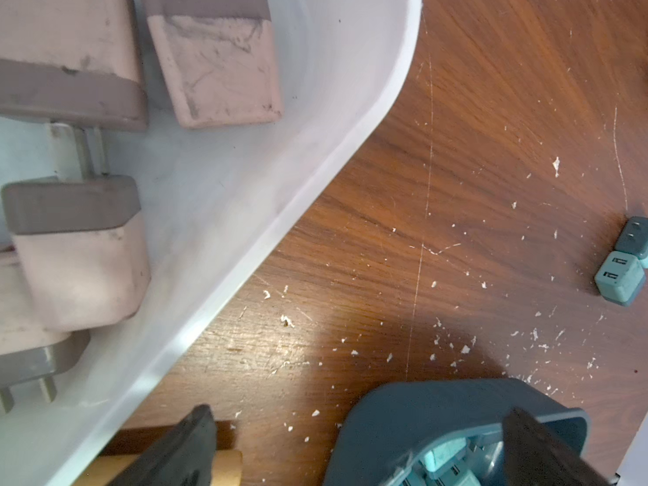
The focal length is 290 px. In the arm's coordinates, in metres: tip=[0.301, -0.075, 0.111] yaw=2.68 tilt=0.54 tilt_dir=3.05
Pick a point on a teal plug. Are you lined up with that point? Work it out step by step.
Teal plug: pixel (619, 279)
Where the gripper would land: (280, 291)
Error right in the image ~ 0.345 m
Error up in the image ~ -0.053 m (as if seen from straight overhead; perspective puts the point's pixel above the landing spot)
Image right, in the arm's axes = (cos(yaw), sin(yaw)) = (cos(2.68), sin(2.68)) = (-0.895, 0.445)
Image up, in the arm's axes = (-sin(yaw), cos(yaw)) = (-0.445, -0.895)
Move = error right * image right + error up * image up = 0.345 * (-0.895, 0.445) + (-0.053) * (-0.445, -0.895) = (-0.285, 0.201) m
New position = tip + move = (0.301, -0.075) + (-0.285, 0.201) = (0.016, 0.126) m
Distance to move = sqrt((-0.285)**2 + 0.201**2) = 0.349 m
Lined up (within 0.02 m)? 0.349 >= 0.02, so no
